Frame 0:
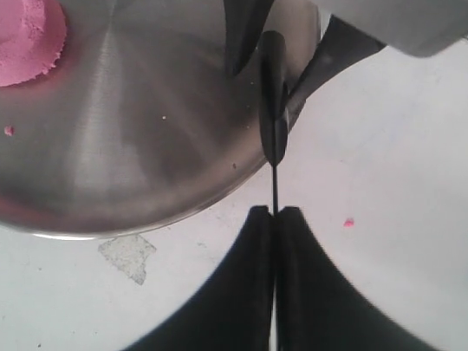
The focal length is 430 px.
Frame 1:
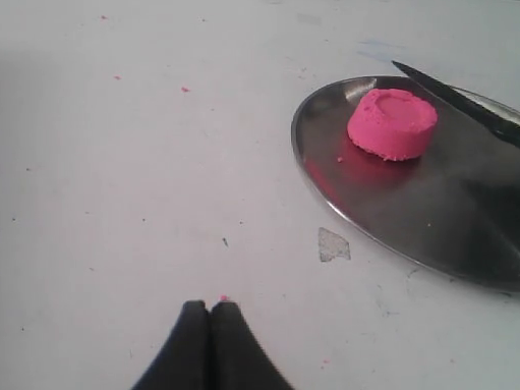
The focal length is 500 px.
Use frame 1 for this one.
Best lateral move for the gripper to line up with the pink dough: right.
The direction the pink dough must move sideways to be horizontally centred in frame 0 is right.
